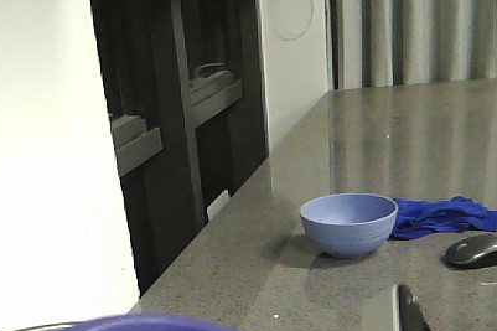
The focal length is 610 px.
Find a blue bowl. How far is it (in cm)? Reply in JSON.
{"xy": [347, 226], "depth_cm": 87.8}
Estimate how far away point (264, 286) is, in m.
0.89
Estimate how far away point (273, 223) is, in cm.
111.7
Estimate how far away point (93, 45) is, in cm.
76.2
